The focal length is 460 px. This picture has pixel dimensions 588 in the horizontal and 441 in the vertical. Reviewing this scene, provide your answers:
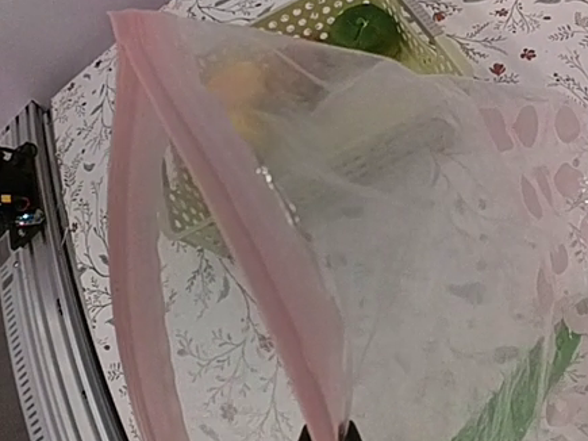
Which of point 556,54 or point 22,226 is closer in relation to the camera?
point 556,54

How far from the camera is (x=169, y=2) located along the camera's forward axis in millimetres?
705

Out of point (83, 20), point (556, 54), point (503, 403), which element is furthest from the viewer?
point (83, 20)

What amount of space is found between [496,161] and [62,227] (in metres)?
0.53

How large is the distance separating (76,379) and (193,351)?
167 millimetres

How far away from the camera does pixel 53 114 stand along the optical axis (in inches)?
27.86

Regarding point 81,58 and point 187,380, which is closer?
point 187,380

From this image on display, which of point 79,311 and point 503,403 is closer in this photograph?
point 503,403

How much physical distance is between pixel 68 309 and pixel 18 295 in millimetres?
117

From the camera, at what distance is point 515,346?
0.951ft

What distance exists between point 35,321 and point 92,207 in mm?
168

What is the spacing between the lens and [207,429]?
1.280 feet

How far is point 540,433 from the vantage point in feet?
0.87

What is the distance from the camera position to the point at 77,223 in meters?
0.56

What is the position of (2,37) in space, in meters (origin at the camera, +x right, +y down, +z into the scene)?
(-0.508, -0.306, 0.642)

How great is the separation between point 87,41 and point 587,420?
0.89 metres

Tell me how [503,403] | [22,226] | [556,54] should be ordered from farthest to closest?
[22,226], [556,54], [503,403]

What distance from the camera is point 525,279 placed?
1.007ft

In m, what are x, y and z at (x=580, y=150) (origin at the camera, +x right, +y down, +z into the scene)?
(0.251, -0.060, 0.347)

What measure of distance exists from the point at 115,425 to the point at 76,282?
18.8 centimetres

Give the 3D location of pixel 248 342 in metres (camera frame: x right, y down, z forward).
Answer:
(-0.042, 0.111, 0.410)

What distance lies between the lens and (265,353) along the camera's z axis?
1.307 ft

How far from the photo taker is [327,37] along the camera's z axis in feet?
1.53
